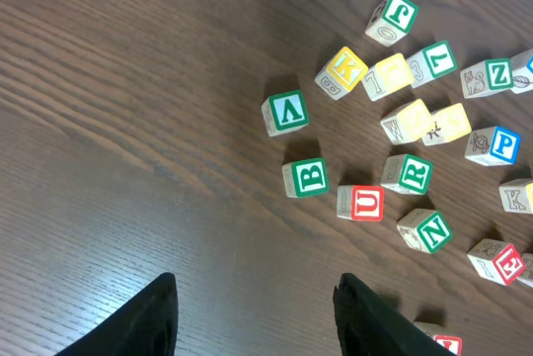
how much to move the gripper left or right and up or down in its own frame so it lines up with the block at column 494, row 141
Move the gripper 23.0 cm right and 3.1 cm down.
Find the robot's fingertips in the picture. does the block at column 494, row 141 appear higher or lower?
In the picture, the block at column 494, row 141 appears higher than the robot's fingertips.
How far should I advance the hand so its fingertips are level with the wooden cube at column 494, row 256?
17.0 cm ahead.
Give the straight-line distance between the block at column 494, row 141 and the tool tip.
Around 31.9 cm to the block at column 494, row 141.
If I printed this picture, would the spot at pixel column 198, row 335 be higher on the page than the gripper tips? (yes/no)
No.
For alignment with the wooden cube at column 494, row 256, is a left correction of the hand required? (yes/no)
No
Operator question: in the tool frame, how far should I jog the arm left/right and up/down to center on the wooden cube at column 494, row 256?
Go 23.0 cm right and 12.9 cm down.
